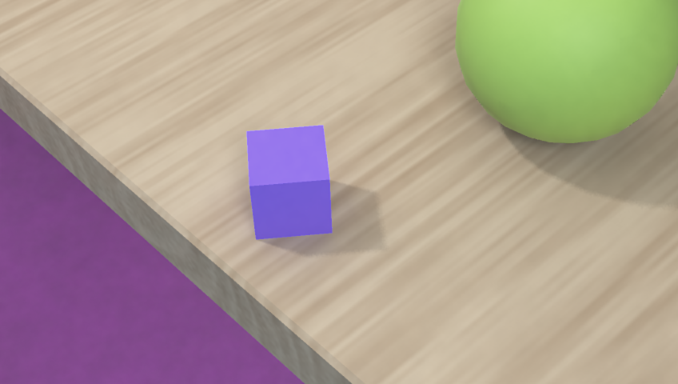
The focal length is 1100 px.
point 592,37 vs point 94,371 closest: Point 592,37.
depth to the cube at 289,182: 36 cm.
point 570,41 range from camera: 36 cm.
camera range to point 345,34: 46 cm.
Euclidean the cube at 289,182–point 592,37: 11 cm.
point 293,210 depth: 37 cm.
